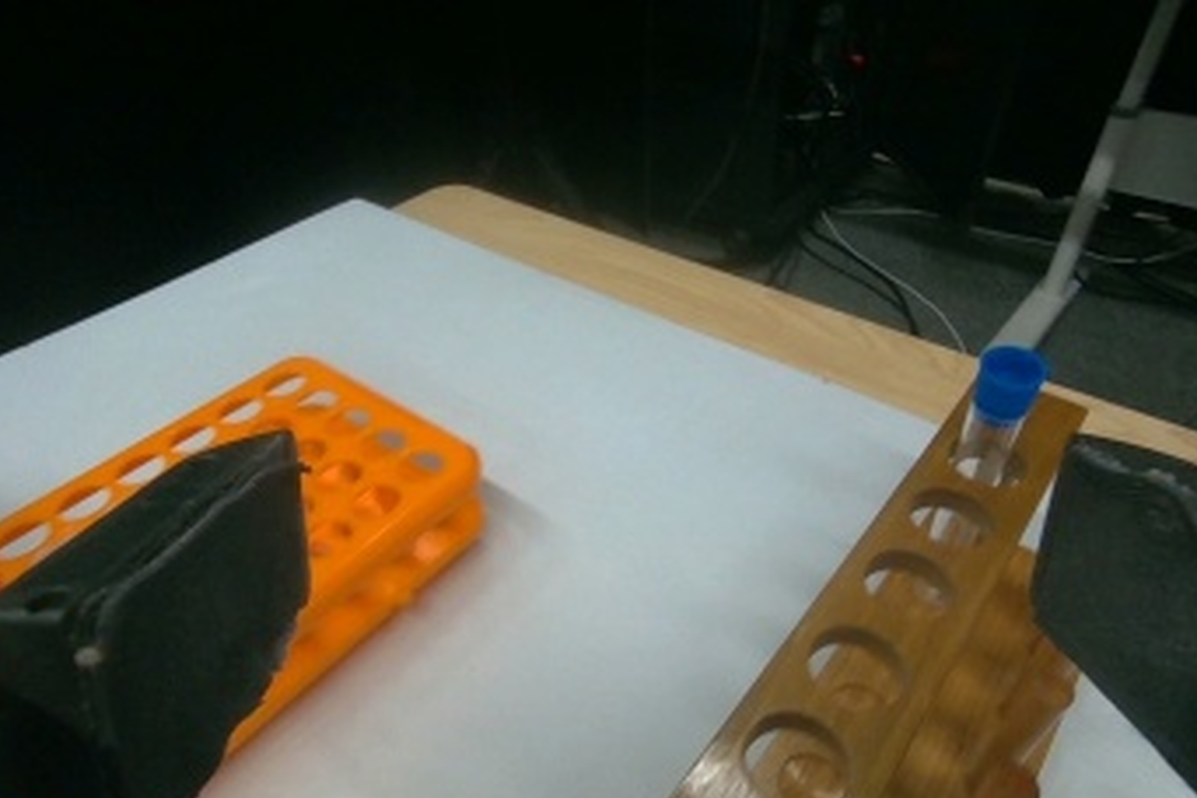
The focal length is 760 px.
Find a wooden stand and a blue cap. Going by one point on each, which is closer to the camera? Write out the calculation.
Wooden stand: pixel (883, 740), depth ~ 16.7 cm
Blue cap: pixel (1009, 376), depth ~ 20.1 cm
Compare the depths: 16.7 < 20.1
Answer: wooden stand
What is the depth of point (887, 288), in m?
1.65
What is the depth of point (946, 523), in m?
0.22
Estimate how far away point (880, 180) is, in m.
2.03
